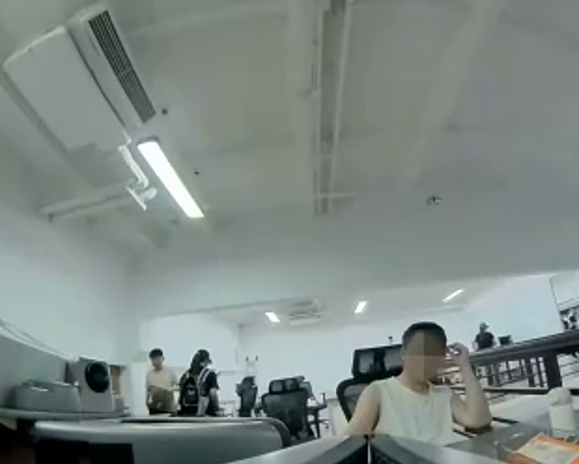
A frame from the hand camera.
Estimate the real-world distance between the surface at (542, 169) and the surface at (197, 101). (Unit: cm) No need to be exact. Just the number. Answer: 444
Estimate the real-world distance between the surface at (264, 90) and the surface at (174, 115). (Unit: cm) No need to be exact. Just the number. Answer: 88
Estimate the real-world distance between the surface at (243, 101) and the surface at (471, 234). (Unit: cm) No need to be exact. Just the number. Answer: 347
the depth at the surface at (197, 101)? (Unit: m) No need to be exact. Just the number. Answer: 2.70
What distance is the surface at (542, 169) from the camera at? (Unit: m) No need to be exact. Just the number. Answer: 3.14
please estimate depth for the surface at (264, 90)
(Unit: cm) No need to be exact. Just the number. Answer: 265
